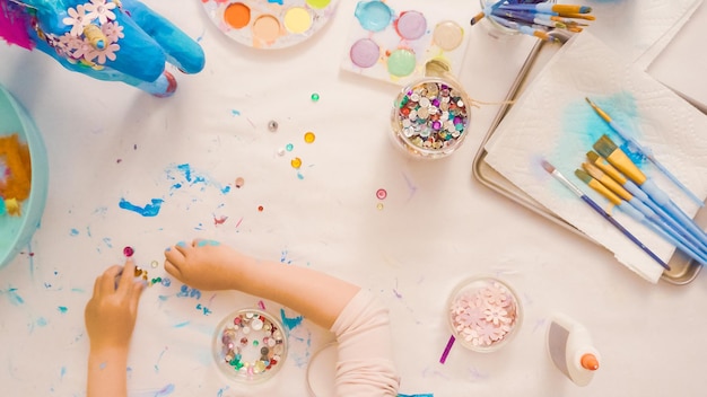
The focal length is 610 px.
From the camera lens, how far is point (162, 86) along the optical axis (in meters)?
0.74

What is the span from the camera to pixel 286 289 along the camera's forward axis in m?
0.74

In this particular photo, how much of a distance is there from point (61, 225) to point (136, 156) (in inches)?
5.1

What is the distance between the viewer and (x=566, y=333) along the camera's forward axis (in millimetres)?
735

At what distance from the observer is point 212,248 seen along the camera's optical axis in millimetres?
769

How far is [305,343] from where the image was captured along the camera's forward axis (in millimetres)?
775

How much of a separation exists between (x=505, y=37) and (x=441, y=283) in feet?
1.06

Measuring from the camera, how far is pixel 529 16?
688mm

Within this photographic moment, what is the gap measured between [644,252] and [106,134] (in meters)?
0.70

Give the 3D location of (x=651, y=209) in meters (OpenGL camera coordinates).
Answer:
(0.37, -0.01, -0.74)

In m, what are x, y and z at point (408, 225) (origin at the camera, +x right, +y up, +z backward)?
(0.07, -0.03, -0.78)

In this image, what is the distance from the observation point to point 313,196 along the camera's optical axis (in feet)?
2.56

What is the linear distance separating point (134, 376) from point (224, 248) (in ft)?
0.65

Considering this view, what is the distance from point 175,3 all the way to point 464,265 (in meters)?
0.50

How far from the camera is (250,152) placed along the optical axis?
78 cm

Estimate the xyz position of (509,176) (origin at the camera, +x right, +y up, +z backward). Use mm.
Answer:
(195, 27, -754)

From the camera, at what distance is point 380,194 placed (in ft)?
2.56

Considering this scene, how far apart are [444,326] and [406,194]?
175 mm
